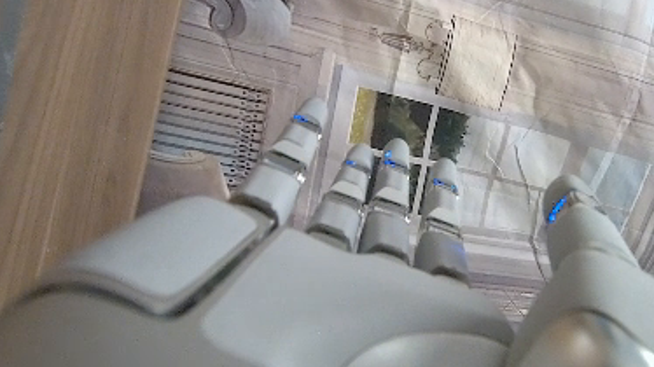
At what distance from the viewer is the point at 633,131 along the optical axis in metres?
0.538

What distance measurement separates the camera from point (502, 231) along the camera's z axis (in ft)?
2.090

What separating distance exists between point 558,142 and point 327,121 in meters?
0.375

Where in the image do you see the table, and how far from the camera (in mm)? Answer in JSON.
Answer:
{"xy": [4, 44], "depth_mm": 302}

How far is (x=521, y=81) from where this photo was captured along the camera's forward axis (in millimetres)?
557

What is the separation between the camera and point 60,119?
0.378 metres

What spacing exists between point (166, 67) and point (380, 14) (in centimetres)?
28.8

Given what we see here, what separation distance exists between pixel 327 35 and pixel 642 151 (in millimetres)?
535

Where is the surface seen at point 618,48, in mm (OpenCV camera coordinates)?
(444, -192, 507)

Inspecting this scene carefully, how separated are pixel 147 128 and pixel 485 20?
48.0 cm

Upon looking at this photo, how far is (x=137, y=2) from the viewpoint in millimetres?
438

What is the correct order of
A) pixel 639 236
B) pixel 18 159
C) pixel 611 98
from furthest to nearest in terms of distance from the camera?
pixel 639 236 > pixel 611 98 > pixel 18 159

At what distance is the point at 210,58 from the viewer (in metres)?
0.571

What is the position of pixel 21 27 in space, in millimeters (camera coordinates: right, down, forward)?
(-199, -99, 310)

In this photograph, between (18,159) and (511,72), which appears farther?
(511,72)

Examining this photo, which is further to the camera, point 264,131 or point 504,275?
point 504,275

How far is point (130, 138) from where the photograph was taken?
1.664 feet

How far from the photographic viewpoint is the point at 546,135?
573 millimetres
